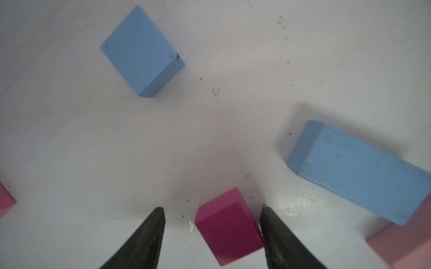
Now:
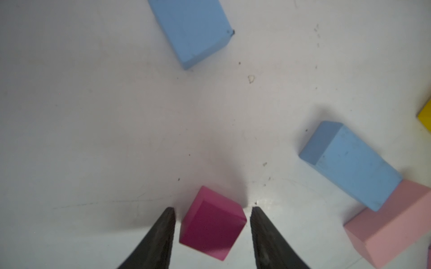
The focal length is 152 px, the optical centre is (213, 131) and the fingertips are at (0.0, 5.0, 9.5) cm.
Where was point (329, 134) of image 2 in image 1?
[312, 137]
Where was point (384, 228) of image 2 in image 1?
[421, 247]
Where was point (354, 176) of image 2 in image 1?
[355, 183]
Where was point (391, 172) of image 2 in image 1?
[416, 174]
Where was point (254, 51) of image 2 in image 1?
[213, 63]
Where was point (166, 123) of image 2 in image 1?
[145, 148]
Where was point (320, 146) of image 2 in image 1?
[303, 151]
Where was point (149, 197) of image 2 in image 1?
[143, 214]
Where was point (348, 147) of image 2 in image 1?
[339, 149]
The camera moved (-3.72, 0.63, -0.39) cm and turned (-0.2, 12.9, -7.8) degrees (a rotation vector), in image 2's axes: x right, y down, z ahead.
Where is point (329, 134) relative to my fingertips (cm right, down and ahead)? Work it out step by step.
Same point in image 1: (312, 137)
Lens distortion: small
With the camera's turn undone = (312, 137) rotated by (0.2, -12.9, 7.8) degrees = (267, 146)
Parallax in x = 267 - 329 = -62 px
Pixels from centre = 267 - 213 = 54 px
Depth = (focal length * move right - pixels from centre * move ahead) / parallax = (152 * (-3.72) - 54 * (-0.39)) / (-62) = (-565.44 - (-21.06)) / (-62) = -544.38 / (-62) = 8.8 cm
Right of the camera = (x - centre x) * depth / focal length = (329 - 213) * 8.8 / 152 = 6.7 cm
Down from the camera = (y - centre y) * depth / focal length = (134 - 131) * 8.8 / 152 = 0.2 cm
From the fingertips = (right, down, depth) - fingertips = (6.7, 0.2, 8.8) - (0.0, 5.0, 9.5) = (6.7, -4.8, -0.7) cm
Between the fingers? no
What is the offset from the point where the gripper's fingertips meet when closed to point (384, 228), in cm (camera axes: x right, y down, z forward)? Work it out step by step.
Same point in image 1: (421, 247)
Lens distortion: small
With the camera's turn undone = (421, 247) rotated by (0.2, -12.9, 7.8) degrees = (332, 241)
Parallax in x = 332 - 384 = -52 px
Pixels from centre = 332 - 213 = 119 px
Depth = (focal length * move right - pixels from centre * move ahead) / parallax = (152 * (-3.72) - 119 * (-0.39)) / (-52) = (-565.44 - (-46.41)) / (-52) = -519.03 / (-52) = 10.0 cm
Right of the camera ~ 11.3 cm
Down from the camera ~ 6.0 cm
From the fingertips = (right, down, depth) - fingertips = (11.3, 6.0, 10.0) - (0.0, 5.0, 9.5) = (11.3, 1.0, 0.5) cm
Between the fingers? no
